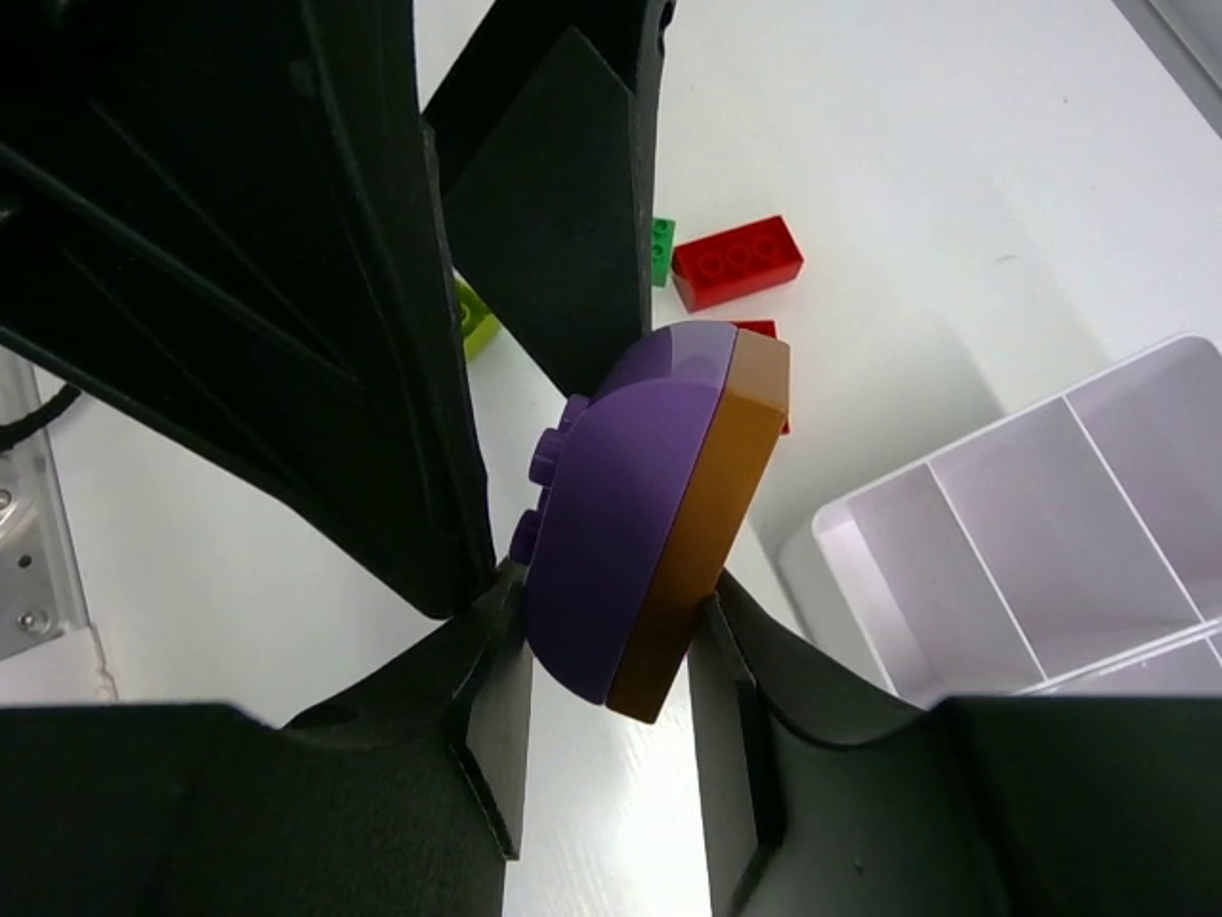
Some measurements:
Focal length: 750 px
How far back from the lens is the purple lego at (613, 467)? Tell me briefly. Looks like 4.3 inches.
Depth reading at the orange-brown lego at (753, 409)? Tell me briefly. I'd say 4.0 inches.
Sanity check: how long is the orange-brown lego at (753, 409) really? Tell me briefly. I'd guess 2.7 inches.
